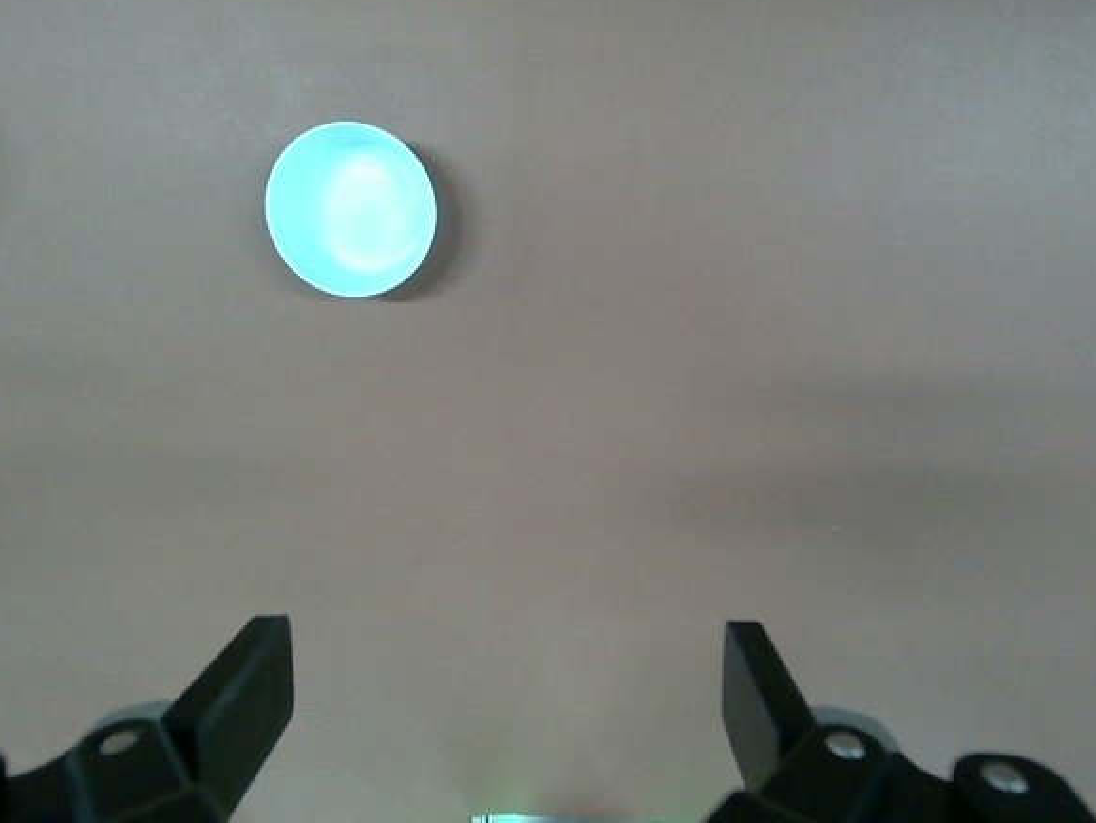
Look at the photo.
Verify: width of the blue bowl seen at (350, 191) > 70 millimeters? yes
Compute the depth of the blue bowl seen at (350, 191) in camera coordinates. Looks like 0.547 meters.
